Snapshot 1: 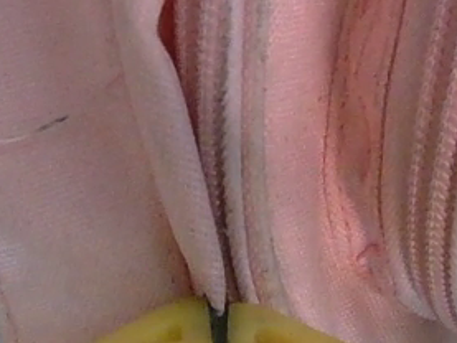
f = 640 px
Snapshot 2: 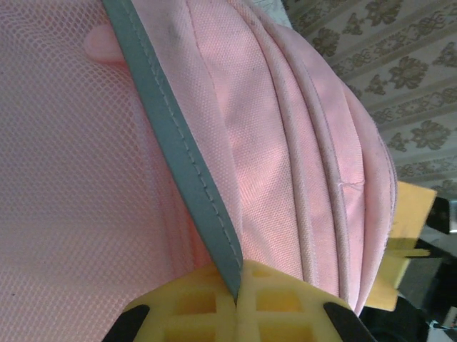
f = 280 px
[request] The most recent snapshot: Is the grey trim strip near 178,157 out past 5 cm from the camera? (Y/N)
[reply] Y
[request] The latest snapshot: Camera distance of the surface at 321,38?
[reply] 66.3 cm
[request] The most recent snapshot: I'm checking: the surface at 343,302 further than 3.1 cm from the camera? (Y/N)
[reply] Y
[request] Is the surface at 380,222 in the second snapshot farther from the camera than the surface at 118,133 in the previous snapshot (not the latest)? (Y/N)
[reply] Y
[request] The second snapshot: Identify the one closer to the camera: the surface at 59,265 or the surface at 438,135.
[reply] The surface at 59,265
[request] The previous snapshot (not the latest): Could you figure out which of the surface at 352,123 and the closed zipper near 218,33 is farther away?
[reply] The surface at 352,123
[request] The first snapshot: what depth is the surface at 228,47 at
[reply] 8.4 cm
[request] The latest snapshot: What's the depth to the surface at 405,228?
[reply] 30.5 cm
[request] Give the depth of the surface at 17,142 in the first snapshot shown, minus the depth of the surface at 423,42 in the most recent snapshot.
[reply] -43.5 cm
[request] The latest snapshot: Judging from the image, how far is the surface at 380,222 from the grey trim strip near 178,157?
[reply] 13.5 cm
